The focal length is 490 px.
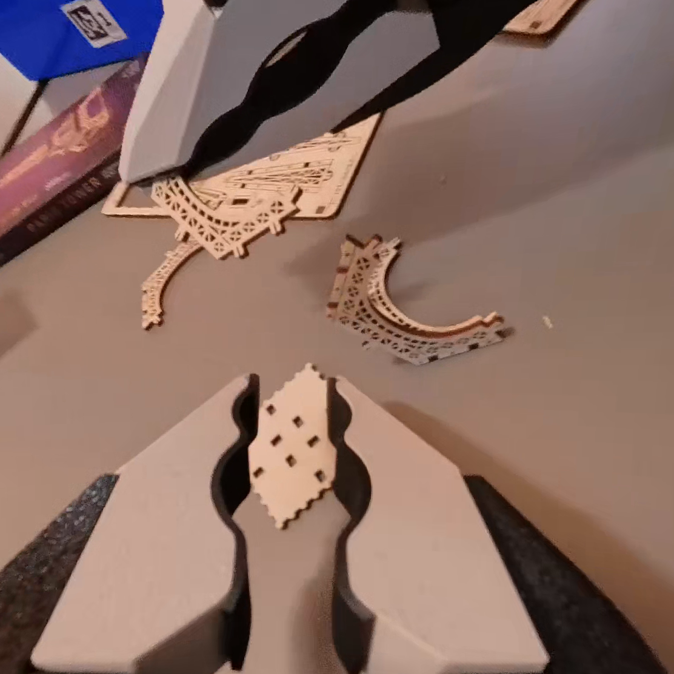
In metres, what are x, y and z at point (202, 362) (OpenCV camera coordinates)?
(-0.062, 0.014, 0.217)

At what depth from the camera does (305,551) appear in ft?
0.506

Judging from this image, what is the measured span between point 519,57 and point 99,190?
23.9cm

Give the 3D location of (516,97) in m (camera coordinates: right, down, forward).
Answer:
(0.069, -0.091, 0.228)

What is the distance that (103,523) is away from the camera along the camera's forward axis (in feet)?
0.250

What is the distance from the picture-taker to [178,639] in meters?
0.057

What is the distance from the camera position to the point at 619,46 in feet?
0.723

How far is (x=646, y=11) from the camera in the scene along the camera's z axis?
22.4 centimetres

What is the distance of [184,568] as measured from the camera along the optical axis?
68mm

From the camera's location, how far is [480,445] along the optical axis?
15.4 cm

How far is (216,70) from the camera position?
14.4 cm

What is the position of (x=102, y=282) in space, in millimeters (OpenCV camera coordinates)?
(-135, -27, 277)

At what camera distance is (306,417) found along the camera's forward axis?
18.0cm
